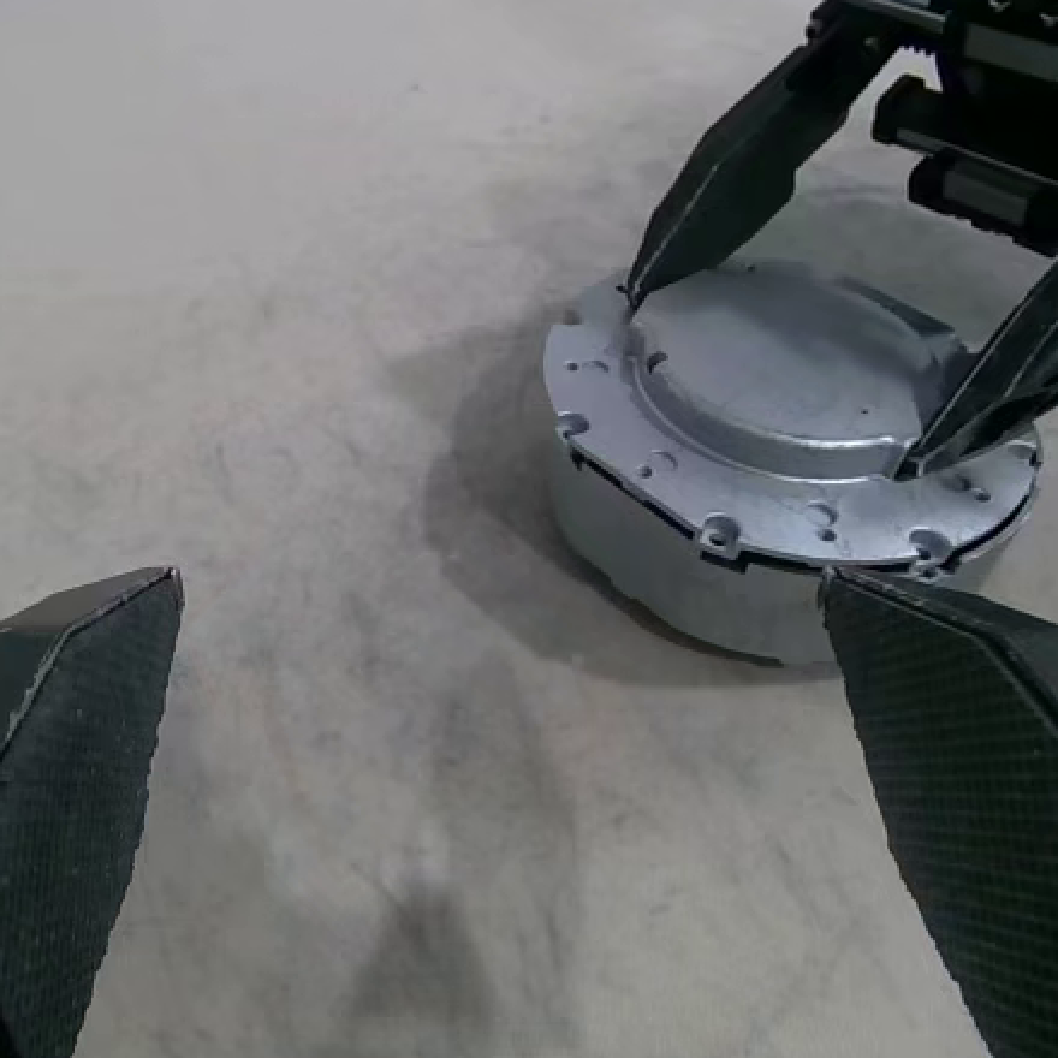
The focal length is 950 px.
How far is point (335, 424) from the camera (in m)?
0.243
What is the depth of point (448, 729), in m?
0.183
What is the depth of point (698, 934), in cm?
15.6
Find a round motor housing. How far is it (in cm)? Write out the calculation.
Position in the image: (741, 414)
Edges: (550, 476), (1040, 446)
Apparent span = sqrt((1040 - 550)^2 + (476 - 446)^2) = 491 px
Physical span ≈ 9.3 cm
Distance from the camera = focal length * physical span / apparent span = 950 * 9.3 / 491 = 18.0 cm
